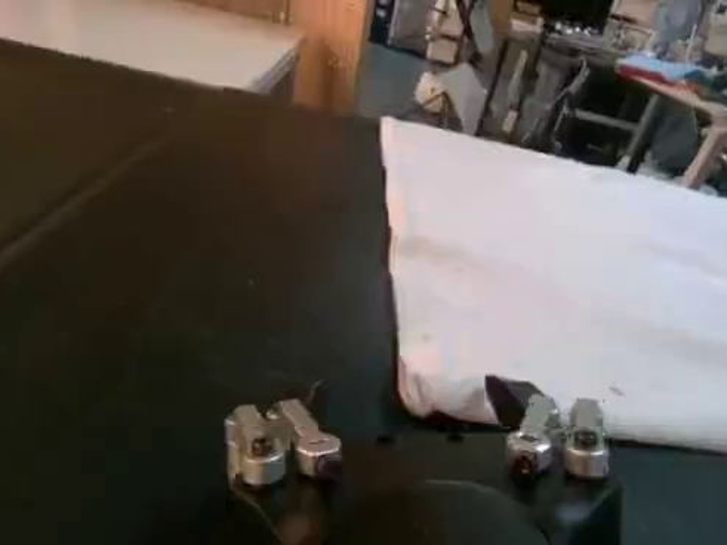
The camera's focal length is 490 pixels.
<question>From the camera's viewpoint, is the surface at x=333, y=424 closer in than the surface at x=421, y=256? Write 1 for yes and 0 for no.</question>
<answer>1</answer>
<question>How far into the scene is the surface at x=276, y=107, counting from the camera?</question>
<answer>58 centimeters</answer>
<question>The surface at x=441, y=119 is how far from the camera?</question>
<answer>352 centimeters</answer>
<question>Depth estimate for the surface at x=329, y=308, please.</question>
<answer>29 centimeters</answer>
